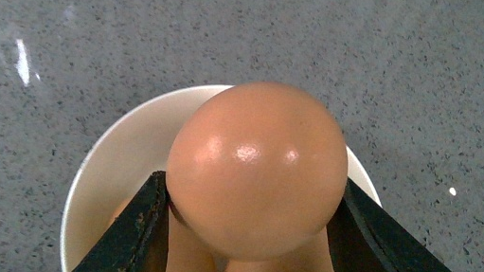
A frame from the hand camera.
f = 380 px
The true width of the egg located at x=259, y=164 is 1.7 inches.
